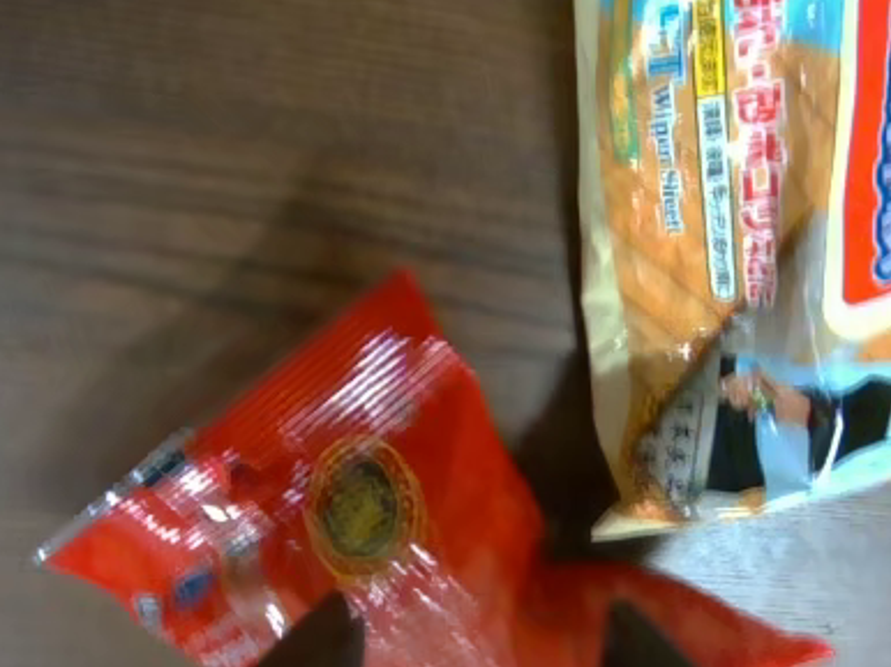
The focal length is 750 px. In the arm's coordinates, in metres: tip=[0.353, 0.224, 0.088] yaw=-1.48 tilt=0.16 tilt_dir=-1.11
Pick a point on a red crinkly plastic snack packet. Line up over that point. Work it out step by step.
Red crinkly plastic snack packet: pixel (345, 488)
Where the gripper would land: (432, 433)
Offset right in the image ≈ -0.017 m
Offset up in the image ≈ -0.011 m
Image right, in the arm's axes = (cos(yaw), sin(yaw)) = (cos(-1.48), sin(-1.48)) = (0.091, -0.996)
Image up, in the arm's axes = (-sin(yaw), cos(yaw)) = (0.996, 0.091)
Move = offset right · image right + offset up · image up = -0.017 · (0.091, -0.996) + (-0.011) · (0.996, 0.091) = (-0.013, 0.016) m
Goal = tip + move = (0.353, 0.224) + (-0.013, 0.016) = (0.340, 0.240) m
Length of the move = √((-0.013)² + 0.016²) = 0.021 m
Lined up before the move (within 0.02 m)? 0.021 ≥ 0.02, so no
